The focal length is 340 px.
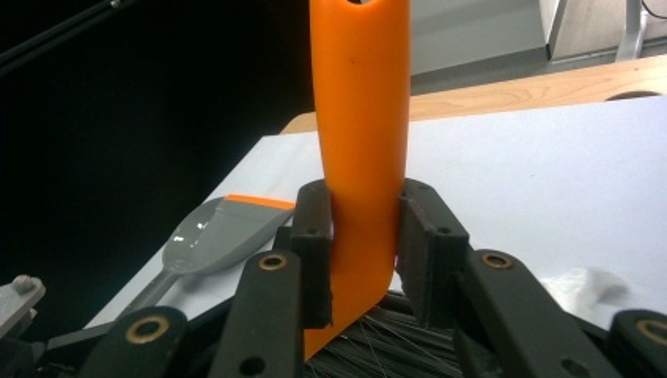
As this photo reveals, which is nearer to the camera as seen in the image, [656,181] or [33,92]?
[656,181]

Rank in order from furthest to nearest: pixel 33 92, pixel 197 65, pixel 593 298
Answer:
pixel 197 65 → pixel 33 92 → pixel 593 298

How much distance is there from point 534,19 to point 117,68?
1.557 metres

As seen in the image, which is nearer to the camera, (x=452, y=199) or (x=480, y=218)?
(x=480, y=218)

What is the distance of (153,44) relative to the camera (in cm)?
64.1

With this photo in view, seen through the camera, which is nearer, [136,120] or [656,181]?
[656,181]

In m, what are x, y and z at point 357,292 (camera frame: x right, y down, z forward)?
(0.007, 0.031, 0.102)

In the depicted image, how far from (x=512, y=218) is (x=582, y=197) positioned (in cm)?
5.1

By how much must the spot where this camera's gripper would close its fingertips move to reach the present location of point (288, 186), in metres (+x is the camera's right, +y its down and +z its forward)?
(-0.071, -0.009, 0.374)

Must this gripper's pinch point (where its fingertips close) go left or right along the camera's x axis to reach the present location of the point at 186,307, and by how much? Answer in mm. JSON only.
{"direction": "left", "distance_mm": 179}

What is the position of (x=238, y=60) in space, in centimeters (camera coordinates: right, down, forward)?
(-21.5, -29.1, 77.6)

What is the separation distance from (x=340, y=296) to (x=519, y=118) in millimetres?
329

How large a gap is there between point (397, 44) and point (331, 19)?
1.6cm

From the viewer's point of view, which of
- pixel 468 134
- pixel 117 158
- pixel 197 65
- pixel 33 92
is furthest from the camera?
pixel 197 65

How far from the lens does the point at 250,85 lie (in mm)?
800

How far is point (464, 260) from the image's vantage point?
0.074 metres

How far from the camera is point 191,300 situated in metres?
0.402

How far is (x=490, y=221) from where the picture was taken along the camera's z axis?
0.919 ft

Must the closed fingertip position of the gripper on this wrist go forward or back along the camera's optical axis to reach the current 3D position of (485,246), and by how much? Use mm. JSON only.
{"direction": "forward", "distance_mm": 153}

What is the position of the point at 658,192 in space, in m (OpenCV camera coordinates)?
(0.222, 0.003, 0.231)

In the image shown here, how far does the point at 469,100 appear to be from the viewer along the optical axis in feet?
1.481

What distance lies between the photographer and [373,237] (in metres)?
0.094

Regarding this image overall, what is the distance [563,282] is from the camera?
0.214 metres

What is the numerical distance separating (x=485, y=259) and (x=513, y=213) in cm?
23.3

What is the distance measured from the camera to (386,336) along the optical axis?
0.251 m

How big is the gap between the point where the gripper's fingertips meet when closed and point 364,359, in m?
0.180

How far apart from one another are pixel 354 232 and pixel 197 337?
0.046 metres
